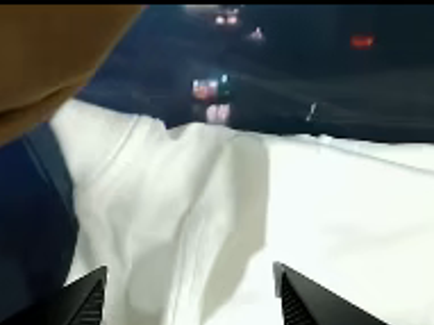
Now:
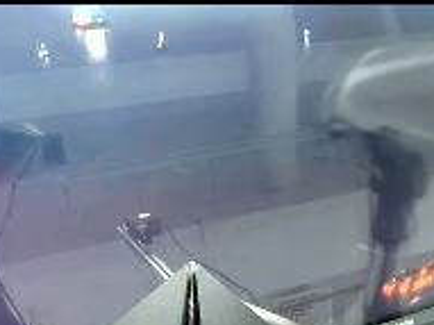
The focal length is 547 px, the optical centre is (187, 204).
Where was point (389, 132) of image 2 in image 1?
out of view
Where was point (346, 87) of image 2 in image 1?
out of view
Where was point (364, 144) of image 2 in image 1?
out of view
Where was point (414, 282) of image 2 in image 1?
out of view
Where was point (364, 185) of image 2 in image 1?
out of view
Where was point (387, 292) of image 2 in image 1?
out of view
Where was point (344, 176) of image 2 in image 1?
out of view
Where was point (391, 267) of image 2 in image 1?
out of view
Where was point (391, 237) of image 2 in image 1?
out of view
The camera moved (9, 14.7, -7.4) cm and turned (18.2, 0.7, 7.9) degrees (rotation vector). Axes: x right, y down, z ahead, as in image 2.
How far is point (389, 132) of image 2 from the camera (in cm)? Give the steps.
Same point in image 1: out of view, so can't triangulate
Depth ≈ 42.5 cm
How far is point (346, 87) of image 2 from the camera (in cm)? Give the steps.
Same point in image 1: out of view, so can't triangulate
Depth ≈ 40.1 cm
